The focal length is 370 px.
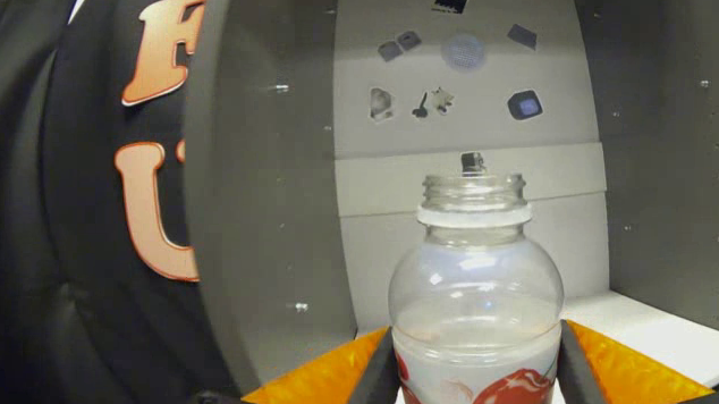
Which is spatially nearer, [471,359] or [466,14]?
[471,359]

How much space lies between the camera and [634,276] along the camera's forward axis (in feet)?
1.177

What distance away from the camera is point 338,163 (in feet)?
1.485

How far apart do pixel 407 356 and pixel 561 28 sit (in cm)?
53.2

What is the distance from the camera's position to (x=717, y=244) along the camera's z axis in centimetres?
20.9

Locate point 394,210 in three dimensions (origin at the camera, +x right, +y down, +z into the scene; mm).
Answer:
(41, 12, 446)

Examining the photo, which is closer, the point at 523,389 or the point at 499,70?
the point at 523,389

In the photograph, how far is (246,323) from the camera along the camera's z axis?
167 millimetres

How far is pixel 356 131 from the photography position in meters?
0.456

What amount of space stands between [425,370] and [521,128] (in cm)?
40.8

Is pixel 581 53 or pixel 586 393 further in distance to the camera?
pixel 581 53

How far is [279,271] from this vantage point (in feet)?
0.759

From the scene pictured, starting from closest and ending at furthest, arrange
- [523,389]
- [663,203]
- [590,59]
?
[523,389], [663,203], [590,59]

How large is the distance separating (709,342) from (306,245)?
0.382 m

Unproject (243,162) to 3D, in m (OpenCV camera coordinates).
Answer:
(-0.064, -0.022, 0.192)

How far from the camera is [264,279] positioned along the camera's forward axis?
8.06 inches

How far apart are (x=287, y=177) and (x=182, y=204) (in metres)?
0.527

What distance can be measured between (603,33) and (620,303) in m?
0.418

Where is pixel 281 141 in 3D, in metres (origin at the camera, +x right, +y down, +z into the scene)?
(-0.058, -0.047, 0.259)

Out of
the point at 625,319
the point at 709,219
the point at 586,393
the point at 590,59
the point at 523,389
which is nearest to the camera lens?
the point at 586,393

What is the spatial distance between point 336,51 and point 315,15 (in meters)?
0.122

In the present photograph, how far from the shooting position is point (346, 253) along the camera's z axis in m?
0.456

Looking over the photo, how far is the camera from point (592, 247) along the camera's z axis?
0.421m
